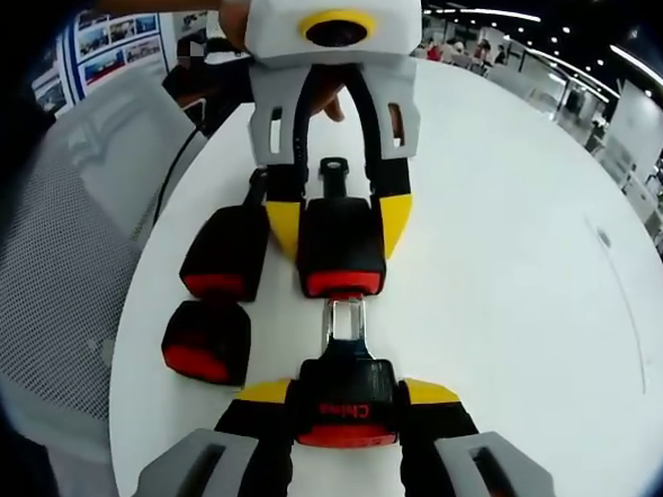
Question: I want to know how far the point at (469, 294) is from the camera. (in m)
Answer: 0.156 metres, roughly.

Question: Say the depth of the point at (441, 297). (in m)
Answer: The point at (441, 297) sits about 0.156 metres away.

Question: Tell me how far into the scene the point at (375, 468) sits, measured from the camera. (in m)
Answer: Its depth is about 0.090 metres.

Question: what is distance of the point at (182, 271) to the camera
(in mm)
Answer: The camera is 134 millimetres from the point at (182, 271).

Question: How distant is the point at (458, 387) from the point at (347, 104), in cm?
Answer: 44.9 centimetres

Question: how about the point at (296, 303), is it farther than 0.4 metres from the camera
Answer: No.

